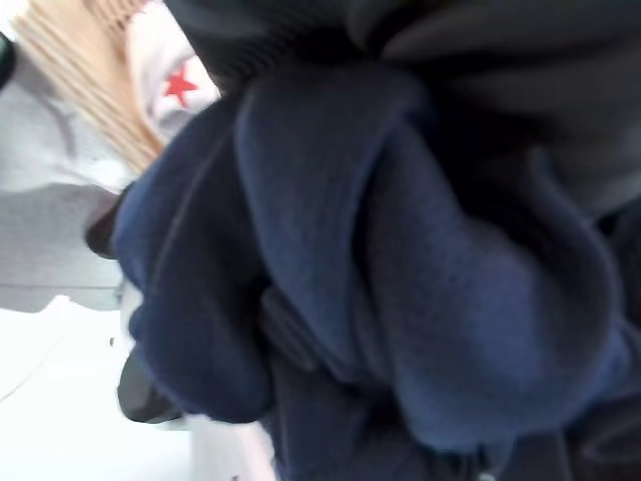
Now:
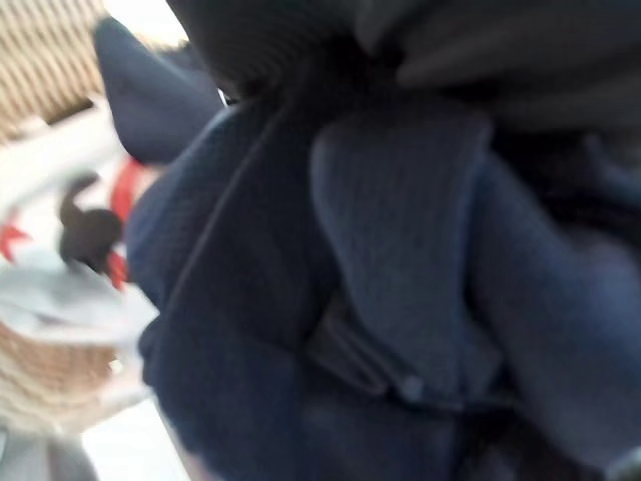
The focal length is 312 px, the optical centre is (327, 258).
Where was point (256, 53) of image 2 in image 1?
on the gripper
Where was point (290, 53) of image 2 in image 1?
on the gripper
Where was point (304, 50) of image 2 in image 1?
on the gripper
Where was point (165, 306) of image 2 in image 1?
on the gripper
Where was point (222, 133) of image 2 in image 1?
on the gripper
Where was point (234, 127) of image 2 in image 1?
on the gripper
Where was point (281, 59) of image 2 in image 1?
on the gripper
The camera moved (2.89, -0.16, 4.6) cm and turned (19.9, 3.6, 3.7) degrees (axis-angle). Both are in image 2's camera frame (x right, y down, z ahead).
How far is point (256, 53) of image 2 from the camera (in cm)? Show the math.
Same point in image 1: it moves with the camera, so can't triangulate
Estimated depth ≈ 6.1 cm
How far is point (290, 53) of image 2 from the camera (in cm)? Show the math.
Same point in image 1: it moves with the camera, so can't triangulate
Estimated depth ≈ 6.0 cm
